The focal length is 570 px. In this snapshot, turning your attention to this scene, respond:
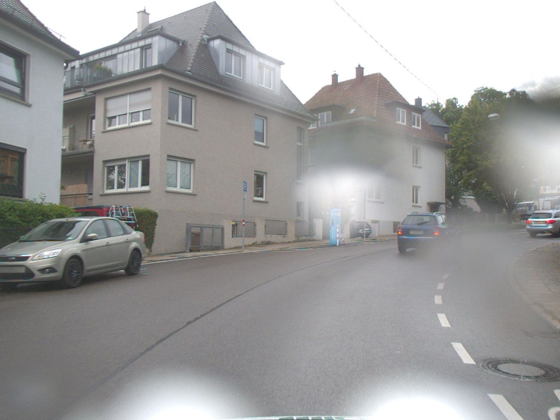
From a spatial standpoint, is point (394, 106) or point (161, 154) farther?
point (394, 106)

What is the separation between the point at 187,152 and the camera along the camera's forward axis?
27.1 meters

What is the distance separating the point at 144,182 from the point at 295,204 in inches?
353

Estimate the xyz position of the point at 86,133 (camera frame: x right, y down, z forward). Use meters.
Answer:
(-10.79, -4.10, 31.91)

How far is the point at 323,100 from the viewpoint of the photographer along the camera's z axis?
49.6 metres

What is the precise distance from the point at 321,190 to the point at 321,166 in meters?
1.55

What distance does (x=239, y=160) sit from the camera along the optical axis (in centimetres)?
3017

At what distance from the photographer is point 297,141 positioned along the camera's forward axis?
113ft

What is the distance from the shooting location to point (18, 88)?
18.5 metres

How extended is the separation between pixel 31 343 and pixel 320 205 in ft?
100

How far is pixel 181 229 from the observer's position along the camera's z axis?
26.6m

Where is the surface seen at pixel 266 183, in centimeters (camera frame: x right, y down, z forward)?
(-77, -144, 3210)

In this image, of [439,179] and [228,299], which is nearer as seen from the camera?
[228,299]

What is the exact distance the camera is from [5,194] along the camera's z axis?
17906 millimetres

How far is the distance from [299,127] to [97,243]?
23.3 meters

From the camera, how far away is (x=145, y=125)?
26.6m

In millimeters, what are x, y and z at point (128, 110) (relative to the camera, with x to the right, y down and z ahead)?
(-7314, -4613, 27574)

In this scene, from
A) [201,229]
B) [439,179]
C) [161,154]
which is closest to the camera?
[161,154]

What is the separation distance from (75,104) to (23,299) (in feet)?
75.6

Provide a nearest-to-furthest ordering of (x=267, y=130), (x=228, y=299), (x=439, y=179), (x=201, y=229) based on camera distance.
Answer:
(x=228, y=299), (x=201, y=229), (x=267, y=130), (x=439, y=179)

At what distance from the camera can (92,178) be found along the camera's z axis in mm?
31665

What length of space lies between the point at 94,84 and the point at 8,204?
13.0m

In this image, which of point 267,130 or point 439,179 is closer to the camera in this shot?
point 267,130
